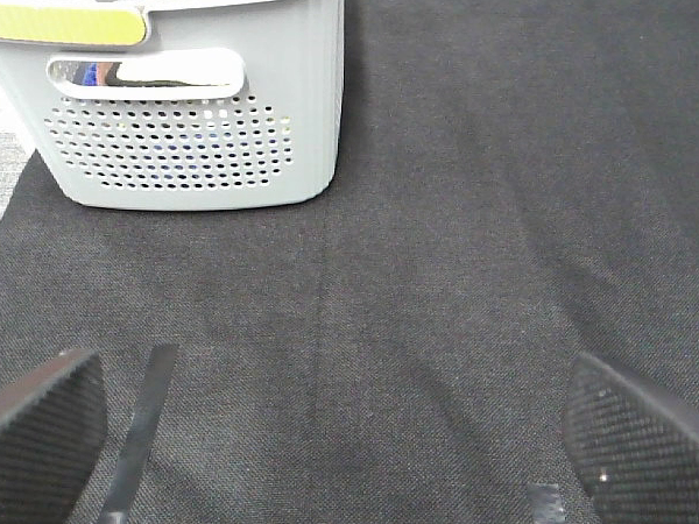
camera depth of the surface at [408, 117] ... 53.5 cm.
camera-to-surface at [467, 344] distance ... 39.2 cm.
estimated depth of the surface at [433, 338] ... 39.4 cm.
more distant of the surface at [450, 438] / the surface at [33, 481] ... The surface at [450, 438].
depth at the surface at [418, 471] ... 34.2 cm.
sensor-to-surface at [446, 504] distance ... 33.0 cm.
